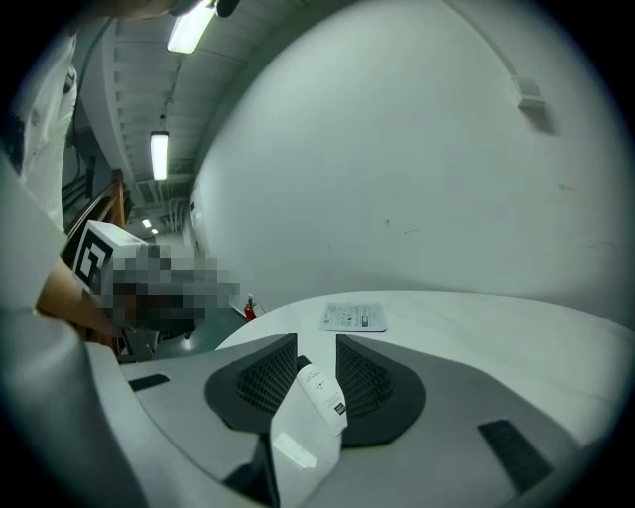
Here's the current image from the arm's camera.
Query: Please report the distance between the lens and the point at (302, 341). (in cm)
Result: 30
Query: Please tell me the depth of the white tube at (319, 395) as seen from the camera. (in cm)
Result: 18
Query: Which object has the greater depth, the point at (389, 378) or the point at (253, 148)?
Result: point at (253, 148)
Query: Let me know how far beyond the point at (447, 252) the point at (255, 197) sits along the viewing direction. (in cm)
Result: 54
Query: Guess how far the point at (380, 163) is from the lens. (in cm)
Result: 41
Query: How far is the point at (191, 150) from where the picture was taken (cm)?
Result: 165
Query: In three-dimensional space, how far apart are the white tube at (319, 395) and the point at (255, 197) (cm)?
Result: 102
Query: How much is the distance from the point at (253, 148) to the point at (191, 150) (cm)?
Result: 207
